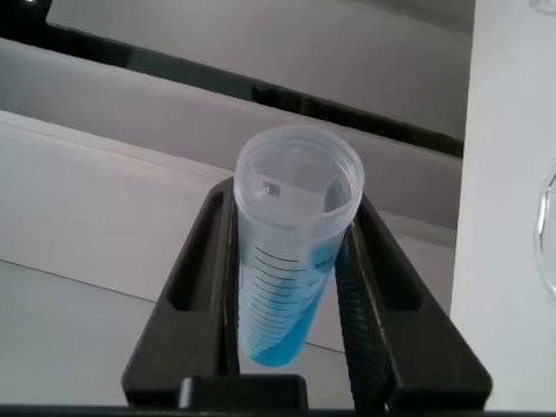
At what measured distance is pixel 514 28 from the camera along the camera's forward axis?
36.4 centimetres

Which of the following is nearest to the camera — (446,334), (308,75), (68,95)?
(446,334)

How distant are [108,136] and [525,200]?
3.414 feet

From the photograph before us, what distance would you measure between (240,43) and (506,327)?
1362 millimetres

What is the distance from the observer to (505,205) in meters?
0.31

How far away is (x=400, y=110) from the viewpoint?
4.805ft

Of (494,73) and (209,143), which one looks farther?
(209,143)

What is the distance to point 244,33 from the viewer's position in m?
1.40

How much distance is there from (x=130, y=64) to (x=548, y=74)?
1.41 m

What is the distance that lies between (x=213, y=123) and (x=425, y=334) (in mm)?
1000

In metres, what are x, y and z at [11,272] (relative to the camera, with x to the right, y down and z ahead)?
(-0.746, 0.180, 0.981)

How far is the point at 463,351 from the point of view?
0.241 feet

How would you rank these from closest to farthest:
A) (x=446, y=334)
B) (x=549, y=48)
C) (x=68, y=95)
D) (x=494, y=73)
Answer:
1. (x=446, y=334)
2. (x=549, y=48)
3. (x=494, y=73)
4. (x=68, y=95)

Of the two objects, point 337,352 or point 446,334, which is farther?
point 337,352

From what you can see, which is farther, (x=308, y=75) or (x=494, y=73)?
(x=308, y=75)

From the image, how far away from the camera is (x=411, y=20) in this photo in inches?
58.53

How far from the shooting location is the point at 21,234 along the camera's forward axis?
924mm

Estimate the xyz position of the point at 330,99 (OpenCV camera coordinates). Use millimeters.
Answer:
(196, -414, 1435)

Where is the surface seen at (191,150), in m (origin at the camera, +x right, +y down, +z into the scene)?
(-0.249, -0.168, 1.058)

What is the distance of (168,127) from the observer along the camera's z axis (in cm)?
103.0

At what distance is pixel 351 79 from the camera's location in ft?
4.76

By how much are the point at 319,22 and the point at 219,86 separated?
1.487 ft

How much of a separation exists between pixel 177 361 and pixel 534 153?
31.8 centimetres
